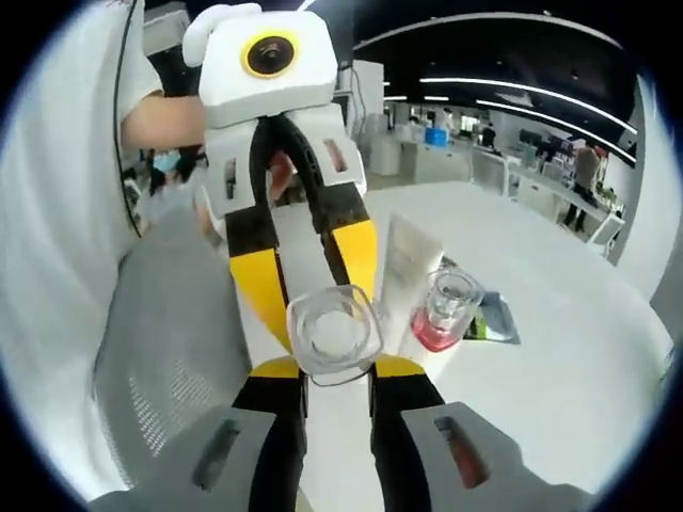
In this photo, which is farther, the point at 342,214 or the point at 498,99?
the point at 498,99

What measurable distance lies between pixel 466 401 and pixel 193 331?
40.4 cm

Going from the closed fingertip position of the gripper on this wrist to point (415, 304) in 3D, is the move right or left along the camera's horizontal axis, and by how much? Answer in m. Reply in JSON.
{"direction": "right", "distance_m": 0.050}

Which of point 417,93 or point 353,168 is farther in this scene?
point 417,93

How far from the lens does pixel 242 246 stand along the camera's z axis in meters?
0.094

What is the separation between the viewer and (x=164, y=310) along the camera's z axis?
0.322 metres

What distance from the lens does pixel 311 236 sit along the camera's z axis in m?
0.539

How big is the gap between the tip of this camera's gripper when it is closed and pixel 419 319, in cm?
5.9

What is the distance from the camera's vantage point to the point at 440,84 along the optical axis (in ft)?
12.545

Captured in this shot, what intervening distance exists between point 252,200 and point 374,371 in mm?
97

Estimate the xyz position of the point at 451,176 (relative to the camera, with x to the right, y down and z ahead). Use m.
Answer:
(1.381, -0.976, 2.383)

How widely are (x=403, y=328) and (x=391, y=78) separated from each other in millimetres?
6205

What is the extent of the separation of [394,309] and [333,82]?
178 mm

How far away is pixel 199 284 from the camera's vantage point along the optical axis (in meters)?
0.390

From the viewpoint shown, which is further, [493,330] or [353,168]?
[493,330]

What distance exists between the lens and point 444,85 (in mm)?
3784

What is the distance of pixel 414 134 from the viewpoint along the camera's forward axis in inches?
114.78

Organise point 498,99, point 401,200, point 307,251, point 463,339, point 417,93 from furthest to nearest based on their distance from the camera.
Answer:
1. point 417,93
2. point 498,99
3. point 401,200
4. point 307,251
5. point 463,339

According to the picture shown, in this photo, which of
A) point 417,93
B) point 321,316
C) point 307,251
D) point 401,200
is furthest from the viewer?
point 417,93

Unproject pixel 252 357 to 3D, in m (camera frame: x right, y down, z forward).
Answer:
(-0.115, 0.135, 0.265)

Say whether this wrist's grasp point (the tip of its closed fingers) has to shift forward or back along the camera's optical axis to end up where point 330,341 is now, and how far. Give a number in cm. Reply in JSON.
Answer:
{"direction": "back", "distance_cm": 4.5}

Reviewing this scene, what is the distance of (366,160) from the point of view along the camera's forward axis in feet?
13.273

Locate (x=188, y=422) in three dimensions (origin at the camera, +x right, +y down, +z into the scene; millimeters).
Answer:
(-184, 205, 173)

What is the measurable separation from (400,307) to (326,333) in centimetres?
11.5

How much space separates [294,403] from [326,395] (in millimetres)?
193

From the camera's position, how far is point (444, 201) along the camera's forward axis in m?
0.766

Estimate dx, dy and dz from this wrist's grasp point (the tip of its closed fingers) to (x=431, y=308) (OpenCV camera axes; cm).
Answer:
(5.5, -1.8, 2.1)
